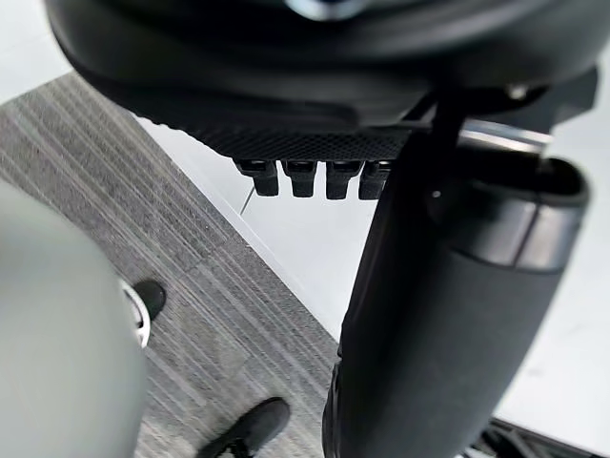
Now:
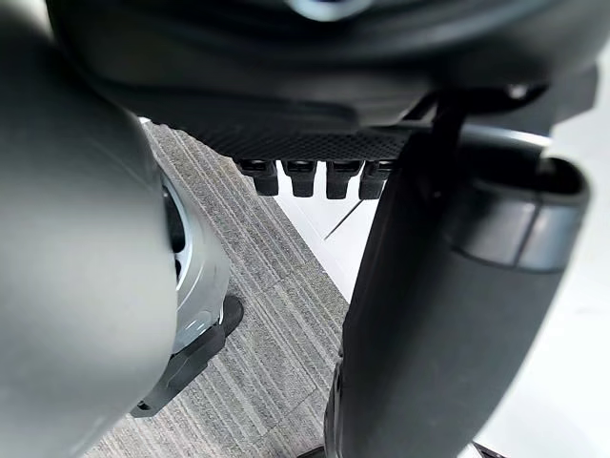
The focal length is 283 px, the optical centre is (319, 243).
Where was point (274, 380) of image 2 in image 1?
[207, 355]
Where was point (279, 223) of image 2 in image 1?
[194, 201]
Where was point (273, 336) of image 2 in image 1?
[201, 314]
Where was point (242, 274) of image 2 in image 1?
[159, 257]
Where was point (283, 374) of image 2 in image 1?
[217, 348]
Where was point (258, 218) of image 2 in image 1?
[170, 196]
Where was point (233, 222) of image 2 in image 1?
[141, 203]
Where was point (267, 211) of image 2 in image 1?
[179, 188]
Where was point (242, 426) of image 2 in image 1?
[181, 403]
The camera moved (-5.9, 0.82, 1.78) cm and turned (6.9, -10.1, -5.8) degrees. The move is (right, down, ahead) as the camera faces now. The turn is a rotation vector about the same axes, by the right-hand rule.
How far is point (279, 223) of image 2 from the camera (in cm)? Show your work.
Same point in image 1: (194, 201)
Lens distortion: small
Corrected for the turn = (194, 201) rotated by (-6.9, 10.1, 5.8) degrees = (254, 228)
Shift in x = 254 − 279 = -25 px
Pixels from centre = 254 − 319 = -65 px
Depth = (focal length × move right − pixels from centre × move ahead) ÷ shift = (283 × (-5.9) − (-65) × 1.78) ÷ (-25) = (-1669.7 − (-115.7)) ÷ (-25) = -1554 ÷ (-25) = 62.2 cm
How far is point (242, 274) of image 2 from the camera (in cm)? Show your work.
Same point in image 1: (159, 257)
Lens distortion: small
Corrected for the turn = (159, 257) rotated by (-6.9, 10.1, 5.8) degrees = (216, 276)
Shift in x = 216 − 242 = -26 px
Pixels from centre = 216 − 319 = -103 px
Depth = (focal length × move right − pixels from centre × move ahead) ÷ shift = (283 × (-5.9) − (-103) × 1.78) ÷ (-26) = (-1669.7 − (-183.34)) ÷ (-26) = -1486.36 ÷ (-26) = 57.2 cm
